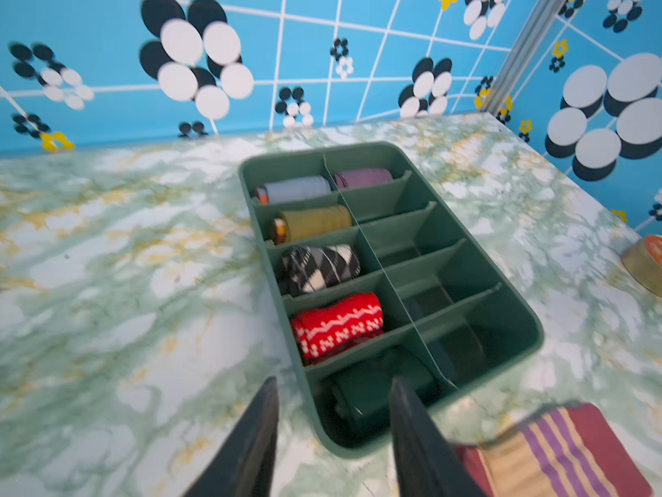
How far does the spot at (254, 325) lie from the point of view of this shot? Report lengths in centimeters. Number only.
31.5
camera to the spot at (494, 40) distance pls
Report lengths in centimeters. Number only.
63.5
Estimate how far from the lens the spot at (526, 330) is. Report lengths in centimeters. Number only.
28.3
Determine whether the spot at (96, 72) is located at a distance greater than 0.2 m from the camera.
Yes
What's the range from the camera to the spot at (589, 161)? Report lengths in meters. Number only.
0.603
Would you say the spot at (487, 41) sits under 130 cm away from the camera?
Yes
